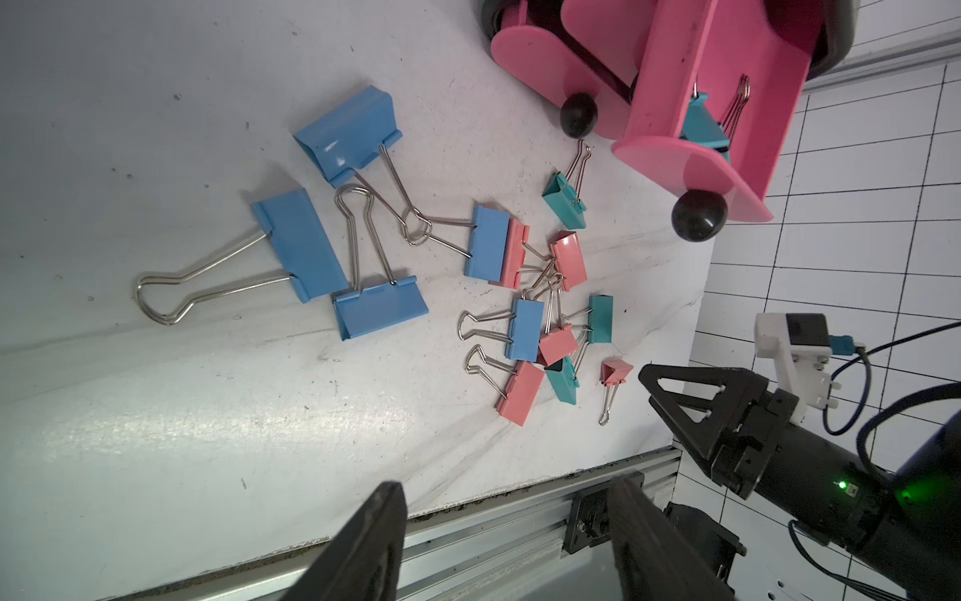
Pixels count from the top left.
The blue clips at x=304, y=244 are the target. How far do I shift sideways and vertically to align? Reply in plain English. The planar move that aligns the end effector with the blue clips at x=304, y=244 is 9.6 cm left and 3.5 cm up.
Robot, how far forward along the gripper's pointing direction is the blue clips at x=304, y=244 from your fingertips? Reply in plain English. The forward offset of the blue clips at x=304, y=244 from the gripper's fingertips along the gripper's axis is 10.2 cm.
